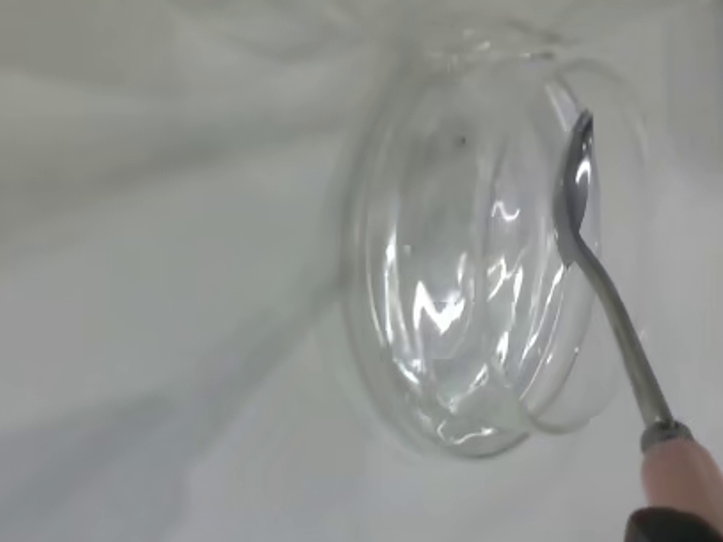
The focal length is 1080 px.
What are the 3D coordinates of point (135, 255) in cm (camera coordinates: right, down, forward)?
(-3.4, -0.2, 16.5)

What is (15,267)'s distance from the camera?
14.8cm

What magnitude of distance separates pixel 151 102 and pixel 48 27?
2.0cm

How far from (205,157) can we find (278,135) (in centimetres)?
1.8

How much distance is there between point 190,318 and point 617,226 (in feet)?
0.519

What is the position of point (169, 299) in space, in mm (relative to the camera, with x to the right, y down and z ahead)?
(-30, 4, 171)

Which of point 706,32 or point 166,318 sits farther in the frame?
point 706,32

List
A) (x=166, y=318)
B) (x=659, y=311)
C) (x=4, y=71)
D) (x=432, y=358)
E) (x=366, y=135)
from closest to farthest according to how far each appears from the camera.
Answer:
(x=4, y=71), (x=166, y=318), (x=366, y=135), (x=432, y=358), (x=659, y=311)

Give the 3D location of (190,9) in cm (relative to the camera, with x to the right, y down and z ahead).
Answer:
(-2.6, -4.0, 17.1)

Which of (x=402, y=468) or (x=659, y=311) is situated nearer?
(x=402, y=468)

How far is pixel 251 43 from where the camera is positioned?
7.18 inches

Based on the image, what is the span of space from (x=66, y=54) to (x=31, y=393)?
0.157 ft

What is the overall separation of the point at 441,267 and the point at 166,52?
85 mm

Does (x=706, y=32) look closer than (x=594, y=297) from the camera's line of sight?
No

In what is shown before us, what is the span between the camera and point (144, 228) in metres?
0.166

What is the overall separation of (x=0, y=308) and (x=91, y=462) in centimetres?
2.9

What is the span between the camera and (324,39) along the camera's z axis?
0.196 m

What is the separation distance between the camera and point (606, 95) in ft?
0.943

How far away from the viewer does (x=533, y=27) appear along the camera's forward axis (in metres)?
0.255

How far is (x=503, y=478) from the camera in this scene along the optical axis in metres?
0.260

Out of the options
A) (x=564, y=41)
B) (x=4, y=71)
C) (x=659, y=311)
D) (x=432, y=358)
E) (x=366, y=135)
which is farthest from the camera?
(x=659, y=311)

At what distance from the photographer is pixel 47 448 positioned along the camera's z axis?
154 mm

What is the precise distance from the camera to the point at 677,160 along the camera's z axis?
1.077ft
